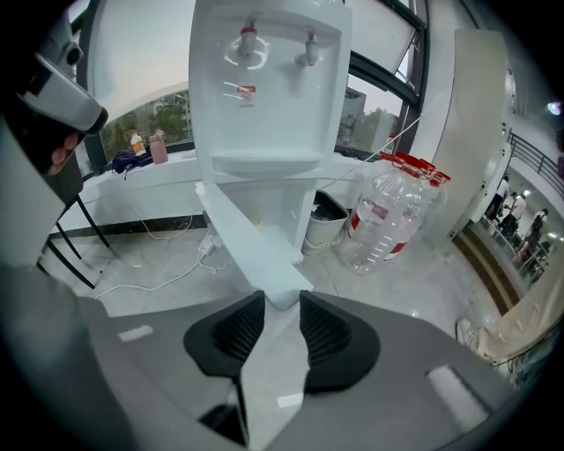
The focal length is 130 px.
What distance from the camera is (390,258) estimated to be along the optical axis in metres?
0.43

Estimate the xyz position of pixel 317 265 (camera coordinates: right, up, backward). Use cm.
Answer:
(16.3, -18.3, -57.6)

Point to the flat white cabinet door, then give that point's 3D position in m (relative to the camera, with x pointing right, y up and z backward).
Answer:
(252, 242), at (-0.033, -0.020, -0.146)

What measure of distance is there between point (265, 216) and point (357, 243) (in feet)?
1.36

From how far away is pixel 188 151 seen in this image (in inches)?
24.10

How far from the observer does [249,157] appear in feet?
0.71

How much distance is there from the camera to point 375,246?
439mm

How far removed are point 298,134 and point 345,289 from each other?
0.58 m

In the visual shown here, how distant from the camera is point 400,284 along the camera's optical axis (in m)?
0.51

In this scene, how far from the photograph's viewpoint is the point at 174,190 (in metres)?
0.53

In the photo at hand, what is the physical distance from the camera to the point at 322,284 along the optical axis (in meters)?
0.51

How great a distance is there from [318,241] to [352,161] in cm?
52.5

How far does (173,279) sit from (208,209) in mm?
515

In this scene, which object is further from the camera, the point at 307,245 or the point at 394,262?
the point at 394,262

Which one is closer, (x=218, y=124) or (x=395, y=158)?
(x=218, y=124)

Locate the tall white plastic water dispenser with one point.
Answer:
(264, 97)

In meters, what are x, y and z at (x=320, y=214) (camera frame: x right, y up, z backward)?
(0.184, 0.051, -0.617)

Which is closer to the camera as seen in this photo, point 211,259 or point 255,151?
point 255,151

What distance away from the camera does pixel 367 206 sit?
43.7 centimetres
